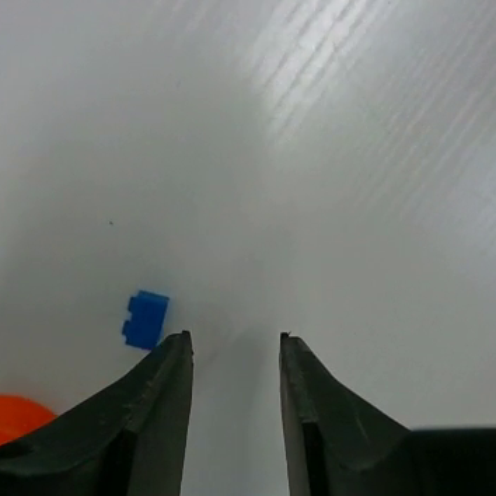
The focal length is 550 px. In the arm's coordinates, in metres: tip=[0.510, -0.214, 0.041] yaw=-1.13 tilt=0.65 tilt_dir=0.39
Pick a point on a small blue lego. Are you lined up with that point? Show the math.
Small blue lego: at (143, 329)
Spot straight below the gripper: (234, 323)
Error right in the image ~ -0.027 m
Error up in the image ~ 0.001 m
Image right, in the arm's axes = (cos(yaw), sin(yaw)) = (cos(-1.13), sin(-1.13)) = (0.427, -0.904)
Image up, in the arm's axes = (-sin(yaw), cos(yaw)) = (0.904, 0.427)
Move = error right * image right + error up * image up = -0.027 * (0.427, -0.904) + 0.001 * (0.904, 0.427) = (-0.011, 0.025) m
Target = tip + move = (0.510, -0.214) + (-0.011, 0.025) = (0.499, -0.189) m
Distance to move = sqrt((-0.011)**2 + 0.025**2) = 0.027 m
Lined up (within 0.02 m)? 0.027 >= 0.02, so no
